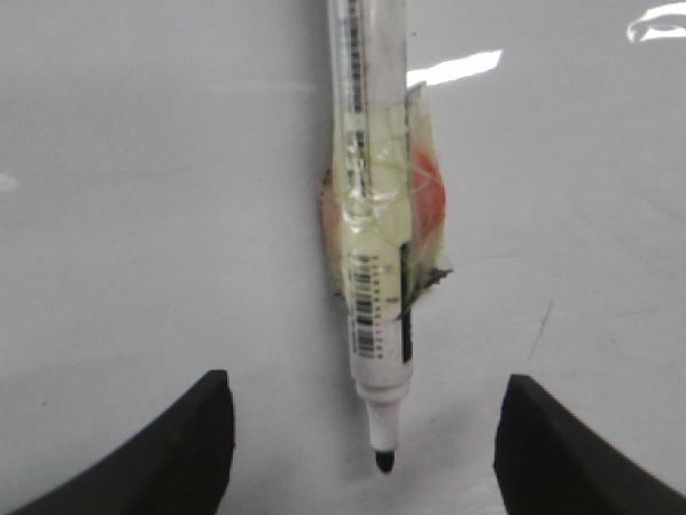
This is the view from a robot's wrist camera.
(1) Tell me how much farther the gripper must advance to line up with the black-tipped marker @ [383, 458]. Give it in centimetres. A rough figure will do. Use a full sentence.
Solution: Counting only the direction the gripper points, the black-tipped marker @ [383, 458] is ahead of the jaw tips by 2 cm.
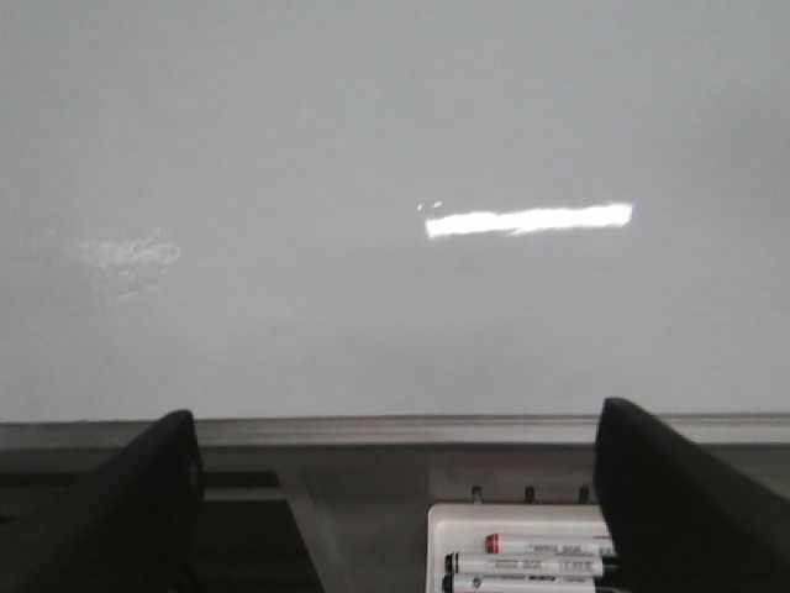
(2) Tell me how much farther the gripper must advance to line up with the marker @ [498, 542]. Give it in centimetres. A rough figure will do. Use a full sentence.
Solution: Counting only the direction the gripper points, the marker @ [498, 542] is ahead of the jaw tips by 26 cm.
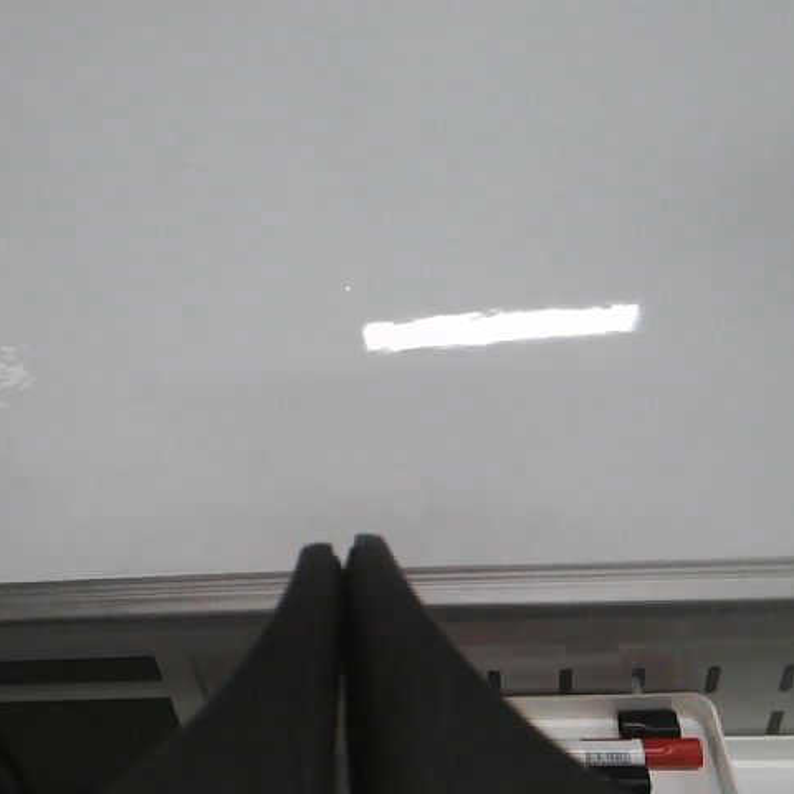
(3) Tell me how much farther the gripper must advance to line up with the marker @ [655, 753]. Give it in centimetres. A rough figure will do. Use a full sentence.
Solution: Counting only the direction the gripper points, the marker @ [655, 753] is ahead of the jaw tips by 24 cm.
